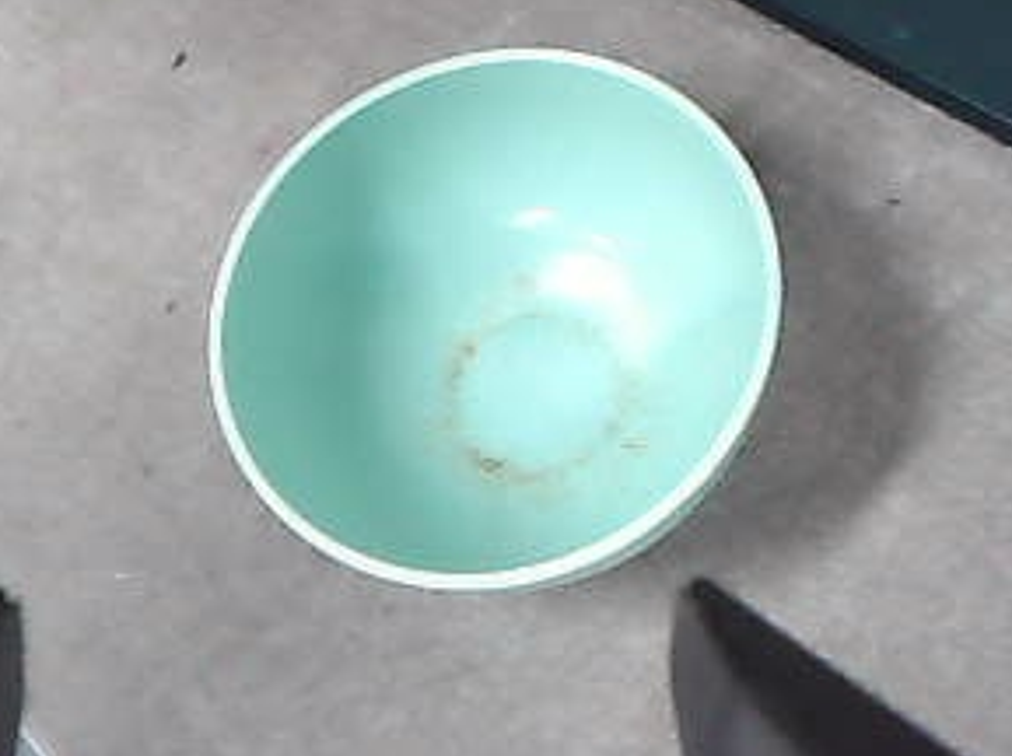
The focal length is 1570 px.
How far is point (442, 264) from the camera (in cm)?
38.3
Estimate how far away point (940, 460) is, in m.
0.335
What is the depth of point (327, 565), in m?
0.371
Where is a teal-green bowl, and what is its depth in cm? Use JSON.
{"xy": [495, 316], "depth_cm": 38.1}
